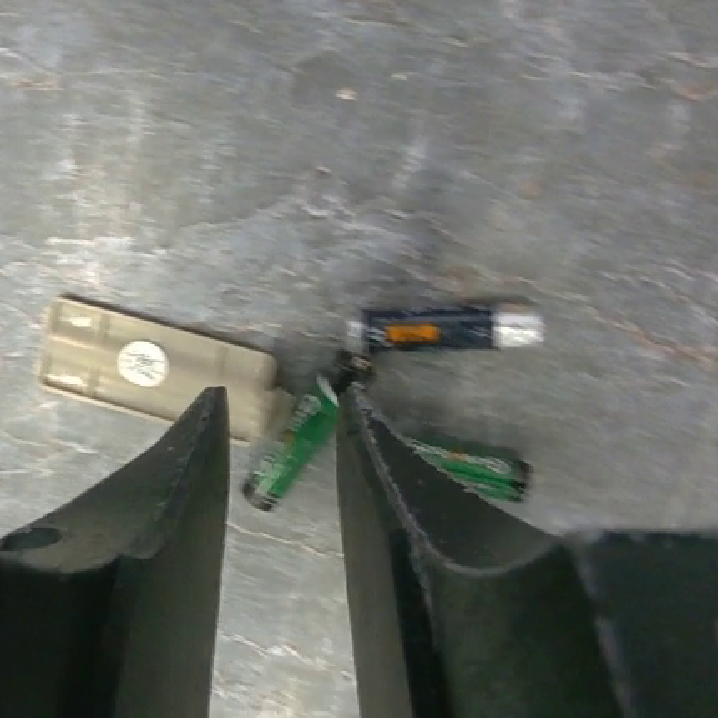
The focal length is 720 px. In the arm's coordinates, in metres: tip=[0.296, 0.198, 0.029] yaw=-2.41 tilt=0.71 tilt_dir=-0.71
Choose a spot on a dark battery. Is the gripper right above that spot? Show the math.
Dark battery: pixel (458, 326)
Going straight down, the gripper lands at: (293, 372)
Offset right in the image ≈ 0.036 m
Offset up in the image ≈ 0.013 m
Image right, in the arm's axes = (cos(yaw), sin(yaw)) = (cos(-2.41), sin(-2.41)) = (-0.744, -0.668)
Image up, in the arm's axes = (-sin(yaw), cos(yaw)) = (0.668, -0.744)
Move = offset right × image right + offset up × image up = 0.036 × (-0.744, -0.668) + 0.013 × (0.668, -0.744) = (-0.018, -0.034) m
Goal = tip + move = (0.296, 0.198) + (-0.018, -0.034) = (0.278, 0.164) m
Length of the move = √((-0.018)² + (-0.034)²) = 0.038 m
Lined up (within 0.02 m)? 0.038 ≥ 0.02, so no
